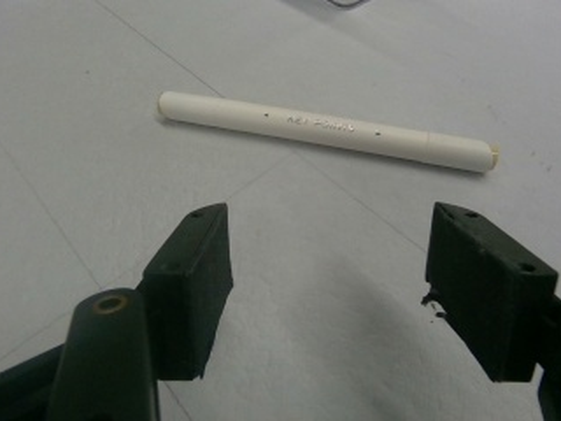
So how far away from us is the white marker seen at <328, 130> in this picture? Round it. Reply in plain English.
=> From the viewpoint of this photo, the white marker seen at <328, 130> is 6 in away.
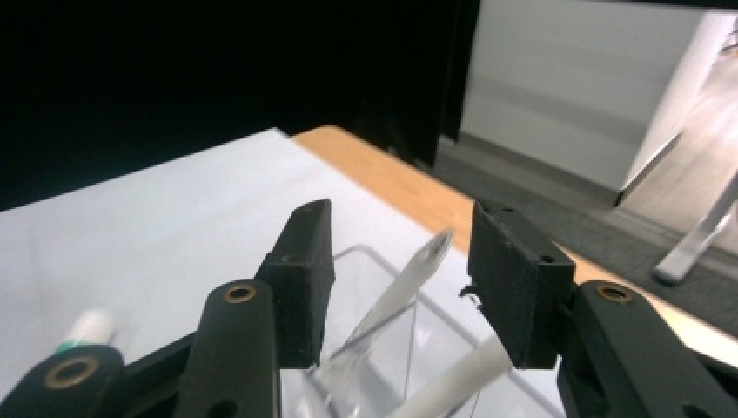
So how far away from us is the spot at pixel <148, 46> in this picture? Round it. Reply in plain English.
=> From the viewpoint of this photo, the spot at pixel <148, 46> is 29 in away.
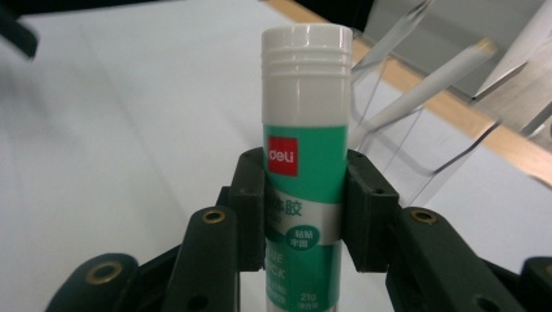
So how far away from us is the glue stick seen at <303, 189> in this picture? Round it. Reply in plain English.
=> From the viewpoint of this photo, the glue stick seen at <303, 189> is 3 in away.
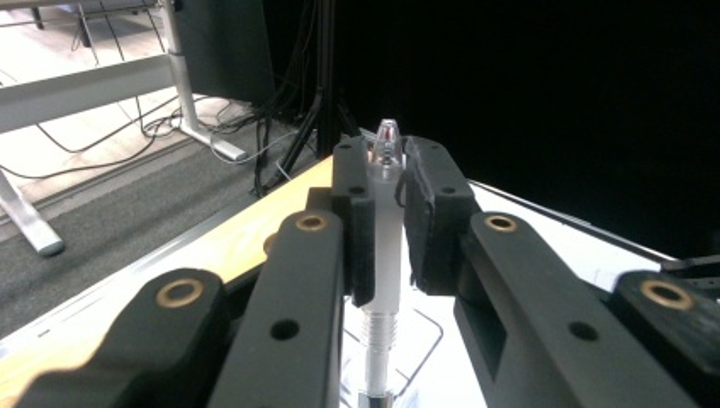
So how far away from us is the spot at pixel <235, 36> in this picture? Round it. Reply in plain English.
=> From the viewpoint of this photo, the spot at pixel <235, 36> is 60 in away.
